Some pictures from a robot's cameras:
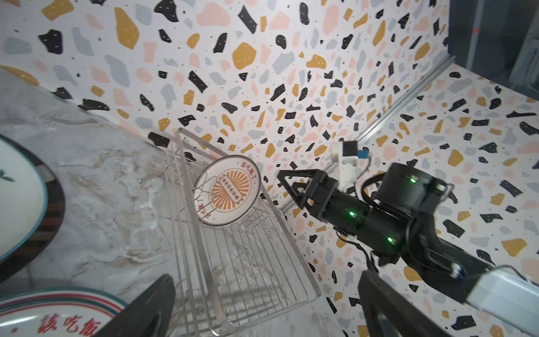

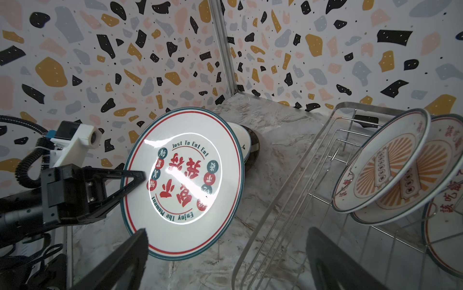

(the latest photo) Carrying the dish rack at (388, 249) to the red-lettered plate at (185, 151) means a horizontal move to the left in the frame.
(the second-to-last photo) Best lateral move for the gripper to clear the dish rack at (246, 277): right.
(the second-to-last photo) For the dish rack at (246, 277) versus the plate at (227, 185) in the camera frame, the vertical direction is down.
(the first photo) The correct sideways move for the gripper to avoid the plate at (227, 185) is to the right.
